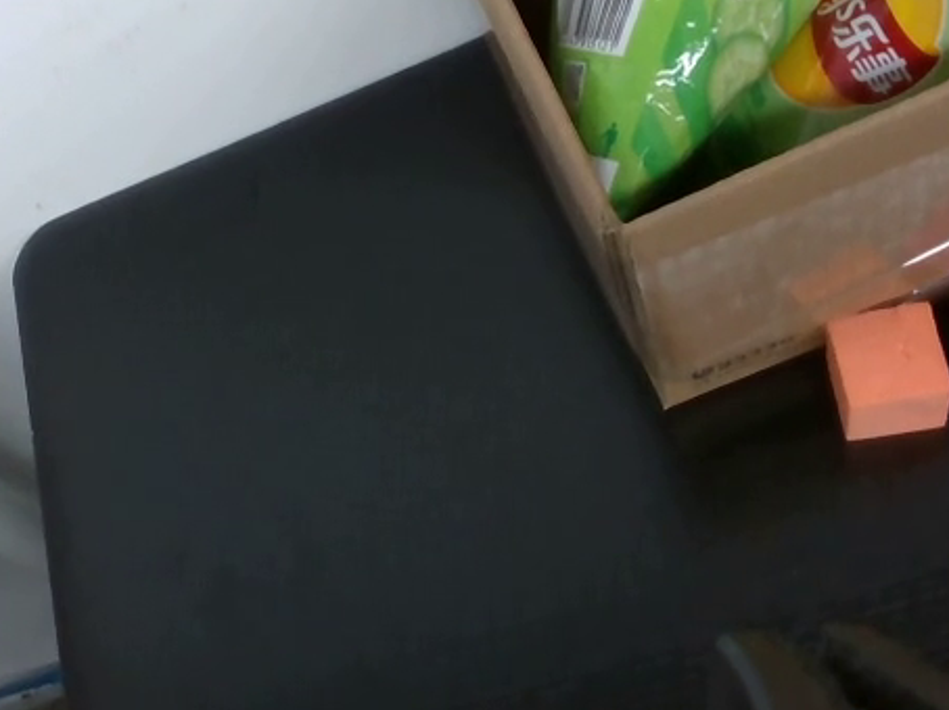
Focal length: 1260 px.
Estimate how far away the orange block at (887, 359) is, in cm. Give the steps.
Actual span ≈ 4.7 cm
Endpoints: (877, 312), (903, 432)
Span in pixels = √((903 - 877)² + (432 - 312)²) = 123 px
Distance from the camera = focal length × actual span / span in pixels = 1260 × 4.7 / 123 = 48.1 cm
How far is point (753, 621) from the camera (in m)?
0.470
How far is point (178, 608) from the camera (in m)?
0.558
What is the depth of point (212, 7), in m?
0.575
